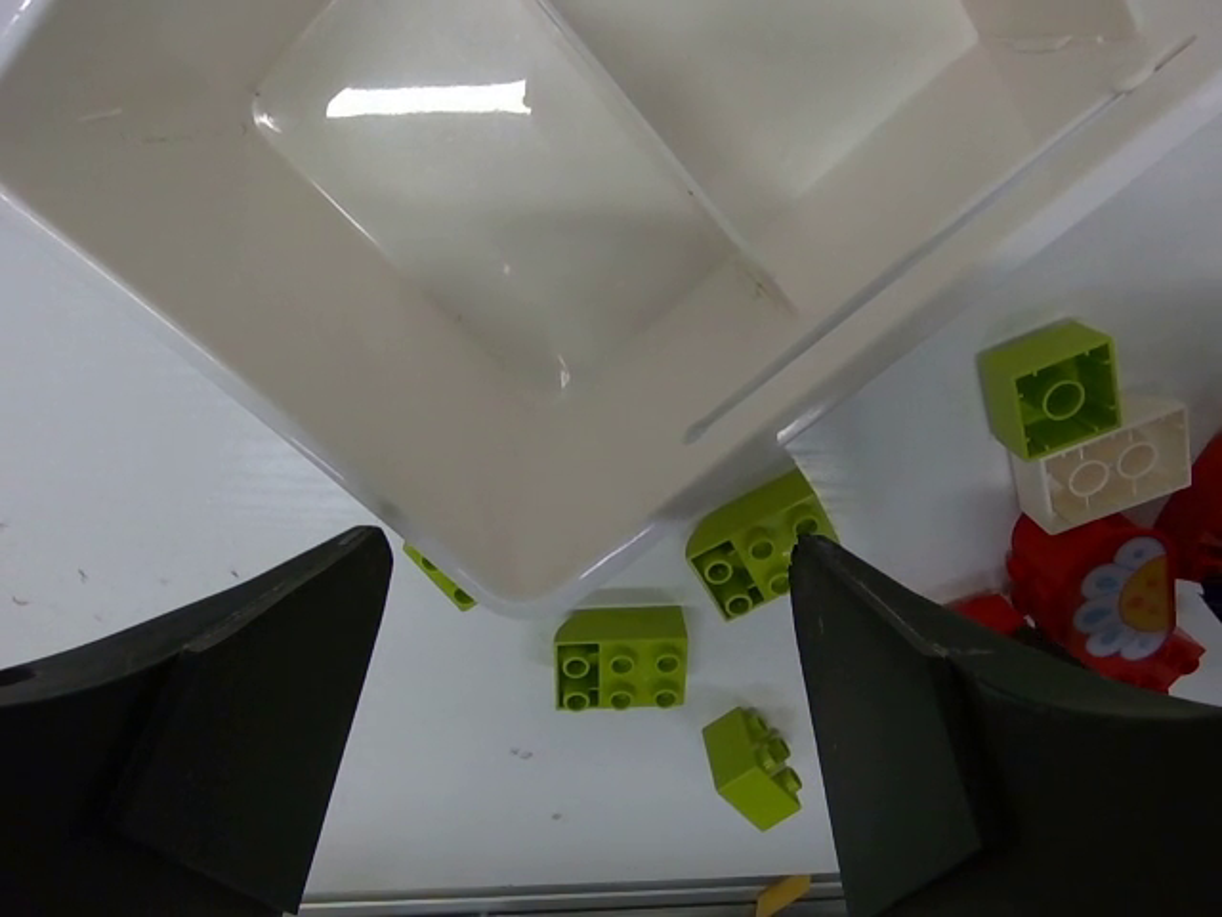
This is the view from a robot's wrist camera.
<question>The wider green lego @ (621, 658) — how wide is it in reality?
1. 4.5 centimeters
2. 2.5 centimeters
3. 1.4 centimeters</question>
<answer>1</answer>
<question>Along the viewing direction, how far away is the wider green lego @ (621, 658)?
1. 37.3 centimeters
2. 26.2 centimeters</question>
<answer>2</answer>
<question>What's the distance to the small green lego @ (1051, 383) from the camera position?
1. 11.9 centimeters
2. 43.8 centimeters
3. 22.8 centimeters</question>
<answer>3</answer>
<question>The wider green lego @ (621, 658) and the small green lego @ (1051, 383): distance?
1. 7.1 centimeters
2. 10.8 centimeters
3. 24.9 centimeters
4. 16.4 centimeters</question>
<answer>4</answer>
